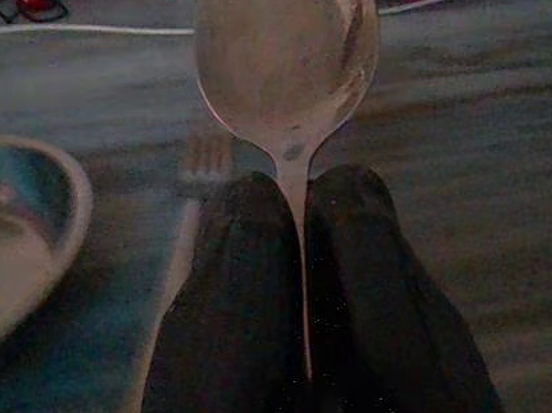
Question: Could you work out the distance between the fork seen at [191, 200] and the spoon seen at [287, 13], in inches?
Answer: 4.9 inches.

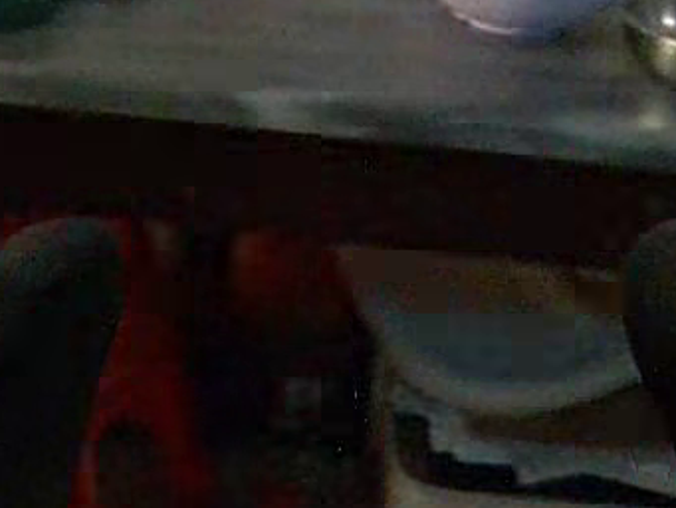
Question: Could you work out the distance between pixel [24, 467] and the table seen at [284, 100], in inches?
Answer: 11.4 inches.

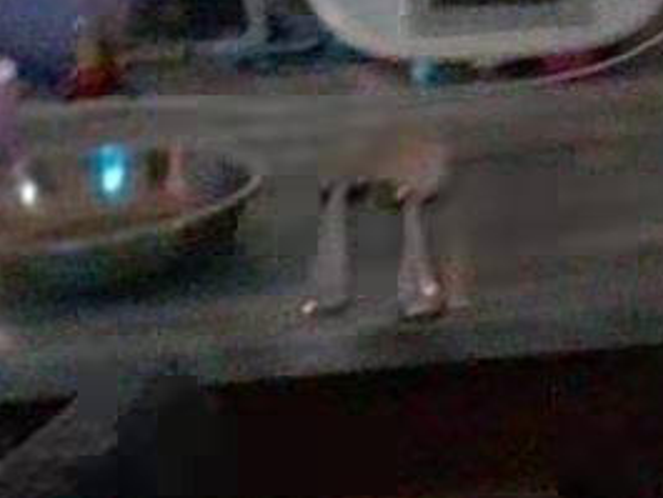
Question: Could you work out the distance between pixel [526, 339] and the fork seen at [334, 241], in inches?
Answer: 4.4 inches.

